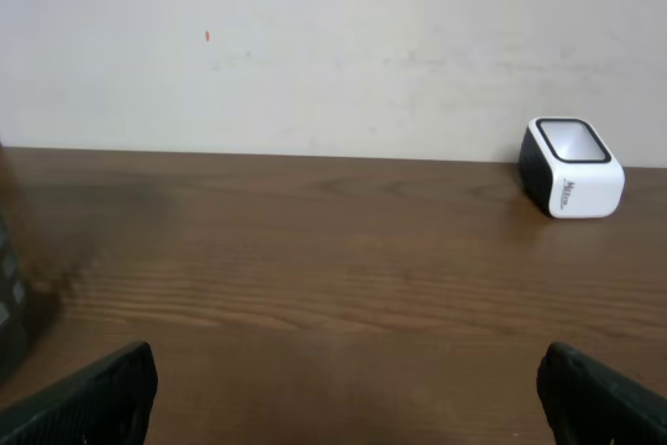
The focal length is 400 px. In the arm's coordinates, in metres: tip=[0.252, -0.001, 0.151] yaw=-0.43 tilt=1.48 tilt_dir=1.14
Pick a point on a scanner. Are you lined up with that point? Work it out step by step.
Scanner: at (572, 184)
Where the gripper would land, going straight down: below the image
Offset right in the image ≈ 0.256 m
Offset up in the image ≈ 0.336 m
Image right, in the arm's axes = (cos(yaw), sin(yaw)) = (cos(-0.43), sin(-0.43)) = (0.909, -0.417)
Image up, in the arm's axes = (-sin(yaw), cos(yaw)) = (0.417, 0.909)
Move = offset right × image right + offset up × image up = 0.256 × (0.909, -0.417) + 0.336 × (0.417, 0.909) = (0.373, 0.199) m
New position = tip + move = (0.252, -0.001) + (0.373, 0.199) = (0.625, 0.198) m
Distance to move = √(0.373² + 0.199²) = 0.423 m
Lined up (within 0.02 m)? 0.423 ≥ 0.02, so no
